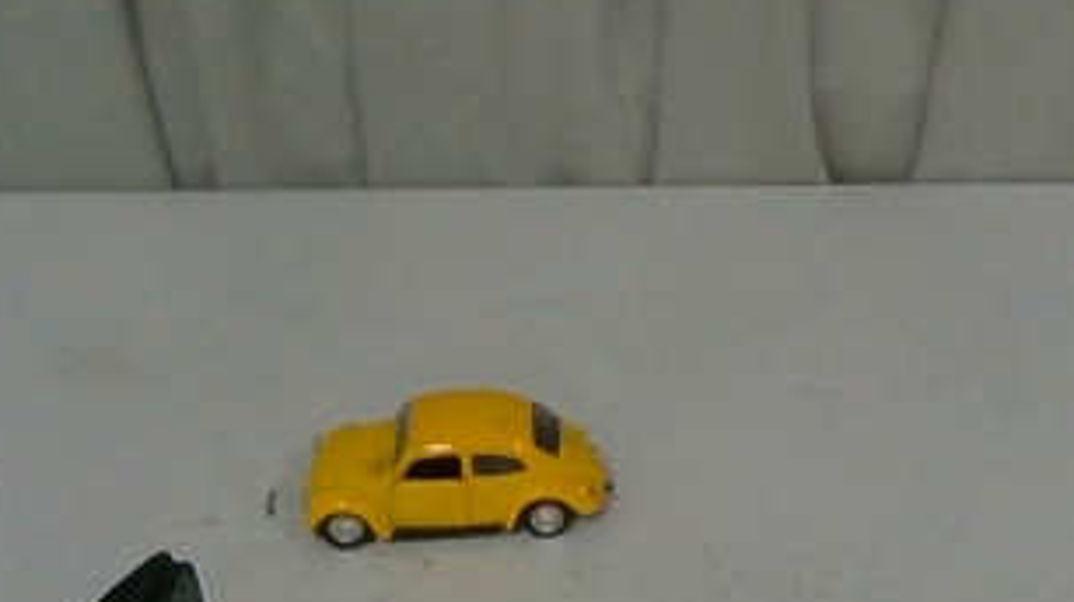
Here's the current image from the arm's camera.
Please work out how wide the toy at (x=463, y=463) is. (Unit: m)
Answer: Something like 0.046 meters.
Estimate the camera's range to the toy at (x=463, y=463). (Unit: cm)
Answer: About 44.7 centimeters.
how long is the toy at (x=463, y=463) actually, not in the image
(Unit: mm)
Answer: 96 millimeters.
